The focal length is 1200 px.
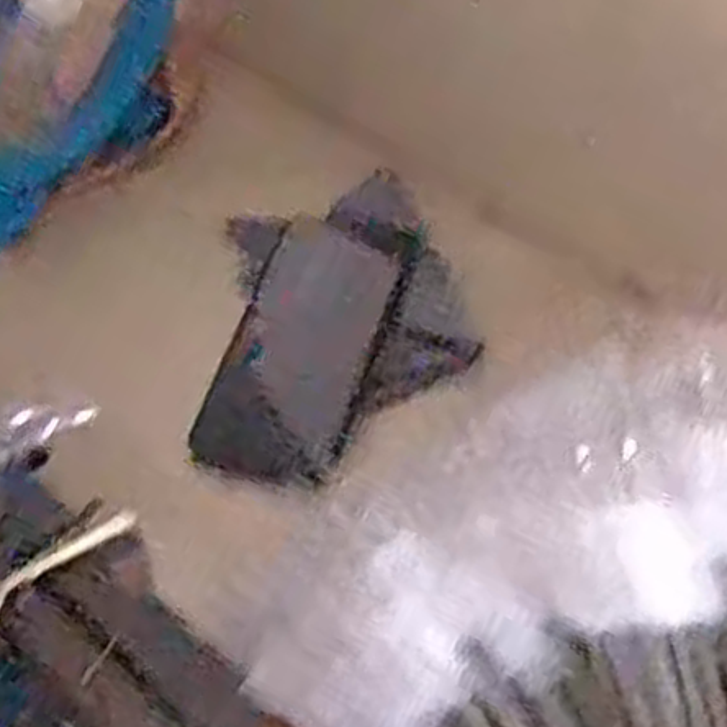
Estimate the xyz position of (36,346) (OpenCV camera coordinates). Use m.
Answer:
(-0.208, -0.011, 0.749)

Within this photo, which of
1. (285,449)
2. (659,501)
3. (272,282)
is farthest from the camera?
(272,282)

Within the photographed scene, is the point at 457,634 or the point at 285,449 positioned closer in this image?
the point at 457,634

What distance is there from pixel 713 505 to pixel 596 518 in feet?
0.119

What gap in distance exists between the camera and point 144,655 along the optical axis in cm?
39.5

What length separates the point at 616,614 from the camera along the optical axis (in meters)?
0.412

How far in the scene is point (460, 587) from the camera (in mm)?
423

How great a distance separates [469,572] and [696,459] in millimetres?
85

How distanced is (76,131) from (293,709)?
1.399ft

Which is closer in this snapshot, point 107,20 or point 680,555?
point 680,555

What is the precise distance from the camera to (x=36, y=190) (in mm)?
729

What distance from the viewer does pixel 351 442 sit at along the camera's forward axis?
1.957 ft

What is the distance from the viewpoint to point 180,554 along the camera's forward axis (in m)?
0.550

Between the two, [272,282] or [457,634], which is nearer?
[457,634]

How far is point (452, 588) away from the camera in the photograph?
0.424 meters

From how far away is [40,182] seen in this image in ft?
2.388

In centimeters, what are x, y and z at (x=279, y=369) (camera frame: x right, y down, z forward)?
(-4.5, 0.3, 62.6)

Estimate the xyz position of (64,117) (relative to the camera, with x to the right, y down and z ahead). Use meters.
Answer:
(-0.184, -0.151, 0.719)

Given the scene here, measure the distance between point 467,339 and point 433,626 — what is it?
0.249 m

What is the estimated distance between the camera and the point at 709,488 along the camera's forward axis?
39.7 cm

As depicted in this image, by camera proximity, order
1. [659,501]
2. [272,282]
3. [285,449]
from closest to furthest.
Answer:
[659,501], [285,449], [272,282]

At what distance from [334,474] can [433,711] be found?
0.173m

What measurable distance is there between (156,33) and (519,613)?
0.461 metres
